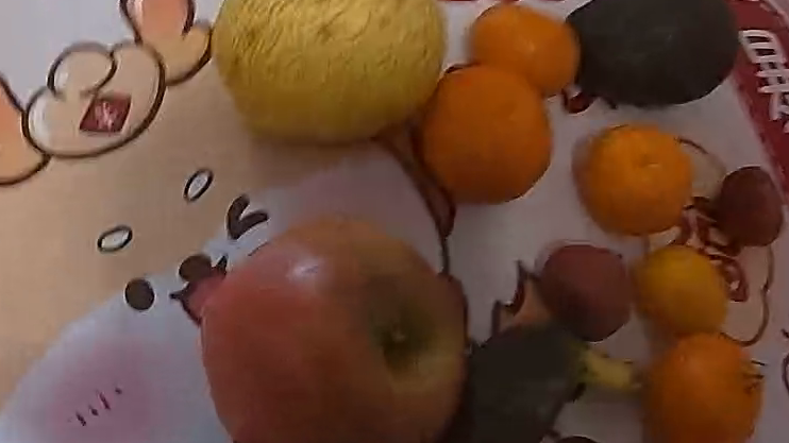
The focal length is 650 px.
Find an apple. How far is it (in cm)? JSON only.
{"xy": [333, 340], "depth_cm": 14.1}
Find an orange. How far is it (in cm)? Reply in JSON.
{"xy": [487, 143], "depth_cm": 18.8}
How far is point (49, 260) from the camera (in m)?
0.19
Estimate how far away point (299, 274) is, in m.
0.15
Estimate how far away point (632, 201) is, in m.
0.20
